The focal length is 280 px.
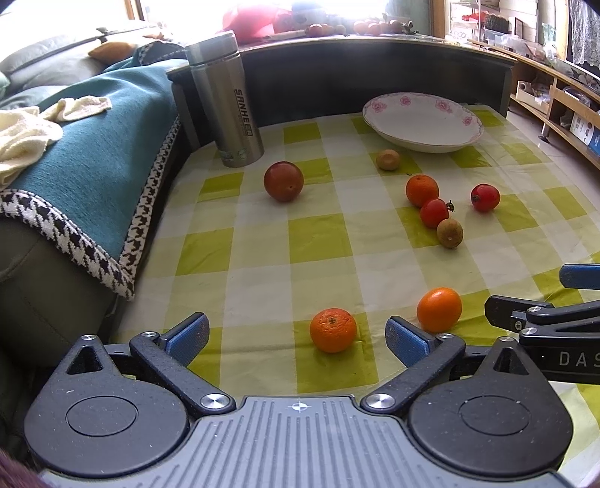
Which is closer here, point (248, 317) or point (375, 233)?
point (248, 317)

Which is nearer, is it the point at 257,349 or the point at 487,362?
the point at 487,362

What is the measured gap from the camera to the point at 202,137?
17.31 inches

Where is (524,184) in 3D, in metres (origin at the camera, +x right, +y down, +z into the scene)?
(0.295, -0.091, 0.271)

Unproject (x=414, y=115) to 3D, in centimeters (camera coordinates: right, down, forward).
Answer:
(18.8, -22.5, 39.0)

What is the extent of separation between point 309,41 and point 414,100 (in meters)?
0.199

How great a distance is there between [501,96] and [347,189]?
451mm

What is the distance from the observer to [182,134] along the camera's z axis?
43.6 centimetres

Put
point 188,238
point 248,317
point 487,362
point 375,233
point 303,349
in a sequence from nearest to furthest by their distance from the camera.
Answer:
point 487,362 < point 303,349 < point 248,317 < point 375,233 < point 188,238

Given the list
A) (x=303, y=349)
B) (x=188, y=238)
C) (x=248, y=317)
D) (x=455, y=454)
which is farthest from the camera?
(x=188, y=238)

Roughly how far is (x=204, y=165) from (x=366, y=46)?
31.6 centimetres

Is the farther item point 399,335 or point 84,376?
point 399,335

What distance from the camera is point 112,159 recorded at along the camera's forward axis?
0.232 metres

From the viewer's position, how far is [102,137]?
0.219m

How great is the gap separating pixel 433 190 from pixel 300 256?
150 mm

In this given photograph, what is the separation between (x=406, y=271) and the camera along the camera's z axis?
8.95 inches

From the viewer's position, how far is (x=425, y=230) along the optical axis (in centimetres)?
25.3

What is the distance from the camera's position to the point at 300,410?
5.9 cm

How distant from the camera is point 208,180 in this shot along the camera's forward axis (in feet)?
1.190

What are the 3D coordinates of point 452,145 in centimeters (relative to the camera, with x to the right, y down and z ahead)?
(18.7, -13.2, 28.7)

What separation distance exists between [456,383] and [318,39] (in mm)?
442

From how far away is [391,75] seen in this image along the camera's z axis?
15.02 inches

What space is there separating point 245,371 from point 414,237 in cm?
18.9
